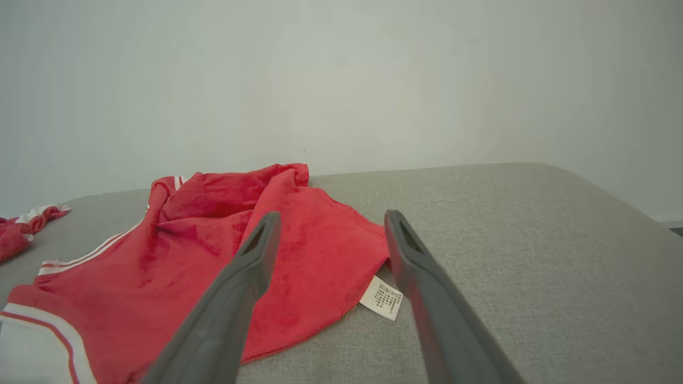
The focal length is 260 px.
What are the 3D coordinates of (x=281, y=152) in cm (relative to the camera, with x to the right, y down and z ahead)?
(-15.1, -15.0, 65.9)

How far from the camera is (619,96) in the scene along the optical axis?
0.533 metres

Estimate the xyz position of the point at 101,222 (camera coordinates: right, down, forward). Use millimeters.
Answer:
(-375, 17, 397)

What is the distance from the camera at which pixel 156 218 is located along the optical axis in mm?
327

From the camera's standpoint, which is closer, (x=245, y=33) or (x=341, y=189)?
(x=341, y=189)

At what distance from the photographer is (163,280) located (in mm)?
262

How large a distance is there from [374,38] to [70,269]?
0.618m

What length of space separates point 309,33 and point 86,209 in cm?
54.6

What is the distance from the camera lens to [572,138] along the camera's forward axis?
58.5 centimetres

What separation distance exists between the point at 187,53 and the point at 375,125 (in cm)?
44.6

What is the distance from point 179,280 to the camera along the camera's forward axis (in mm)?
260

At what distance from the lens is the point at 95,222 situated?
401mm

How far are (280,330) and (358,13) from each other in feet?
1.899

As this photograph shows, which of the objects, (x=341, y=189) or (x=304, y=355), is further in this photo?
(x=341, y=189)

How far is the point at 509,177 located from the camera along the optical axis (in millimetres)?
406

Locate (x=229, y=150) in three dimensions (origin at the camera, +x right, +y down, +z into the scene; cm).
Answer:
(-28.7, -15.7, 66.7)

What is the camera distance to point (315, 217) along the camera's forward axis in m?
0.323

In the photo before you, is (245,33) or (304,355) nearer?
(304,355)

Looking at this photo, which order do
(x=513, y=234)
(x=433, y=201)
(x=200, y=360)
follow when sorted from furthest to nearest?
(x=433, y=201) → (x=513, y=234) → (x=200, y=360)

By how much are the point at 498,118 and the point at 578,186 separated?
27.6 cm

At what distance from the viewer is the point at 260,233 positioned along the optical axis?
0.096 m

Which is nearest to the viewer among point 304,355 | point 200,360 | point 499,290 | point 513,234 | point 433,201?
point 200,360

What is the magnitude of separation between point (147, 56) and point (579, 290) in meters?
0.845
